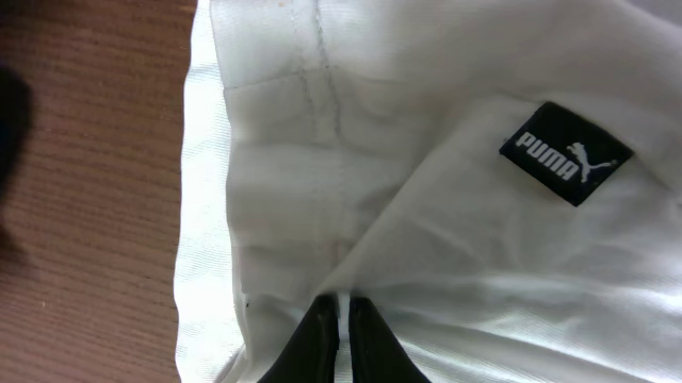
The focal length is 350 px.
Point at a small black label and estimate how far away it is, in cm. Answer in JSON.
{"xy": [565, 150], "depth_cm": 7.9}
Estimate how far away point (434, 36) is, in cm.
7.5
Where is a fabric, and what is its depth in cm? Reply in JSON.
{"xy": [522, 285], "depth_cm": 8.7}
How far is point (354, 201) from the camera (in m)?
0.087
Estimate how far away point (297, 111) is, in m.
0.084
